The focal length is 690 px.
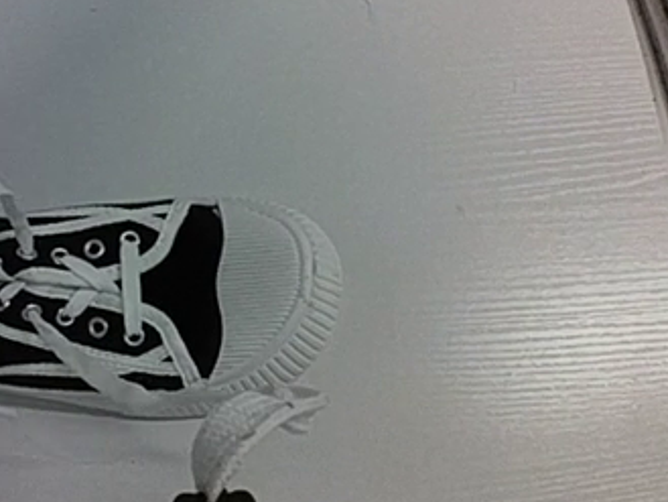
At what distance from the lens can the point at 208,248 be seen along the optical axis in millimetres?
288

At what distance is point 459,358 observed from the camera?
0.308 m

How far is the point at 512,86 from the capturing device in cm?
34.2

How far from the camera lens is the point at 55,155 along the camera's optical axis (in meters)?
0.352

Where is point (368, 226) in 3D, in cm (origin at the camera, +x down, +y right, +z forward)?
(-1.1, 1.6, 32.8)

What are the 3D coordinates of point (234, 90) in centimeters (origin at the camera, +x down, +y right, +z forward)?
(-8.4, -5.2, 35.4)

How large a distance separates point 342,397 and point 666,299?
16.0cm

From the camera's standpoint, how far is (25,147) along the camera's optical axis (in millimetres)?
355

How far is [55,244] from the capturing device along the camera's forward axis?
0.906 feet

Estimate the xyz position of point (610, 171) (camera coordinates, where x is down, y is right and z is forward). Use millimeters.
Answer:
(-36, 138, 326)

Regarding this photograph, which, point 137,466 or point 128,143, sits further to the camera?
point 128,143

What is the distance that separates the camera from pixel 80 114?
35.8cm

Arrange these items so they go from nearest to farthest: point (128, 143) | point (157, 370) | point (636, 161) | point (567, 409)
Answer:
point (157, 370) < point (567, 409) < point (636, 161) < point (128, 143)

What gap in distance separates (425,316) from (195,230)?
11.0 centimetres

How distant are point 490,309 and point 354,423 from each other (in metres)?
0.079

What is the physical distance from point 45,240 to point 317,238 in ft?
0.380

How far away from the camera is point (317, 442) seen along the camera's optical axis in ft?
0.993

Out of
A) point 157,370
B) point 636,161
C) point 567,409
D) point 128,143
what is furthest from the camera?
point 128,143

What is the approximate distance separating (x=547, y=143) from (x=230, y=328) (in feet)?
0.584

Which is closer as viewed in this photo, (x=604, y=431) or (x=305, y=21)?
(x=604, y=431)

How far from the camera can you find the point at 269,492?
0.297 m

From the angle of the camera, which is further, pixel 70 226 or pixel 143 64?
pixel 143 64

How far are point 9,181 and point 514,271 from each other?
26.8 cm
